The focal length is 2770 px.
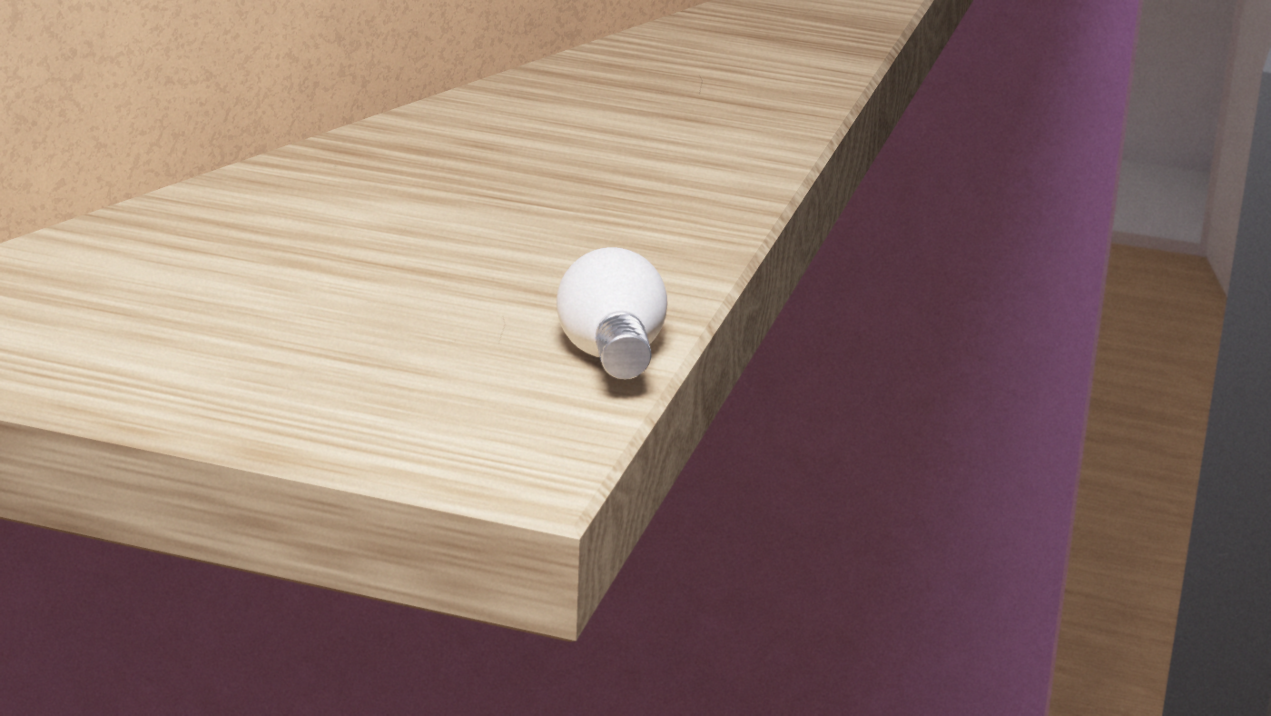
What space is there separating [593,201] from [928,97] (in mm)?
734

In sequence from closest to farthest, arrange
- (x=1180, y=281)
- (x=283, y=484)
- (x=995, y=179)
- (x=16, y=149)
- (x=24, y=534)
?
(x=283, y=484) → (x=16, y=149) → (x=995, y=179) → (x=24, y=534) → (x=1180, y=281)

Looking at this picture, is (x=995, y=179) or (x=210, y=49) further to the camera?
(x=995, y=179)

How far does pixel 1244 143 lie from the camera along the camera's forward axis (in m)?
2.774

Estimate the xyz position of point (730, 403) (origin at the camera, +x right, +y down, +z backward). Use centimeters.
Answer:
(5.4, 2.6, -156.8)

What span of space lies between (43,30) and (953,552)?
956 millimetres

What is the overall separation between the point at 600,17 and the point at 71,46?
7.68 inches

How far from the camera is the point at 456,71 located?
80.2 centimetres

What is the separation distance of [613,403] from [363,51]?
176 mm

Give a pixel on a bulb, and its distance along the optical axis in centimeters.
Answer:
(613, 308), 64.2 centimeters

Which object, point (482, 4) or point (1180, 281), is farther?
point (1180, 281)

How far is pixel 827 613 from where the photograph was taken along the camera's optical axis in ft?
5.285

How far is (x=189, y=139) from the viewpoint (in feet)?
2.416

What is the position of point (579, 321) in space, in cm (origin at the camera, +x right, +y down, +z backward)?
(-1.3, -0.9, -64.7)

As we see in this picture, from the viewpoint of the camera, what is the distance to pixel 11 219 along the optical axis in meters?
0.703

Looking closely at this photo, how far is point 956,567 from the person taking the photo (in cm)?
157.0

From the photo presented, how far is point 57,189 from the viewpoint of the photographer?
71.0cm

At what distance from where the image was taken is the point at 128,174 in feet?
2.380
